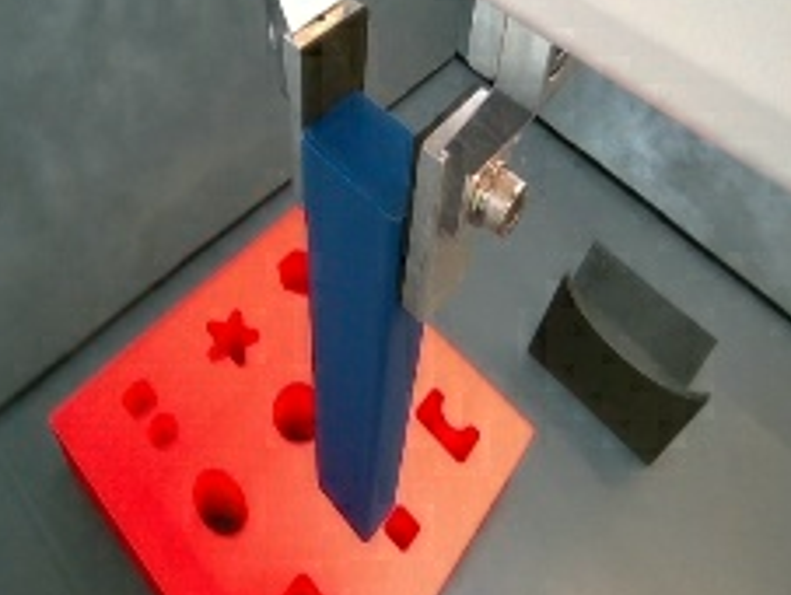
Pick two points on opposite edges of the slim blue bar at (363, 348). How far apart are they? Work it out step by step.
True size ~ 13.9 cm
Edges: (354, 96), (371, 533)
Size in pixels = sqrt((371 - 354)**2 + (533 - 96)**2) = 437 px
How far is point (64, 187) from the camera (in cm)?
40.5
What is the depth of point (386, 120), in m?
0.138
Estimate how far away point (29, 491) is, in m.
0.368
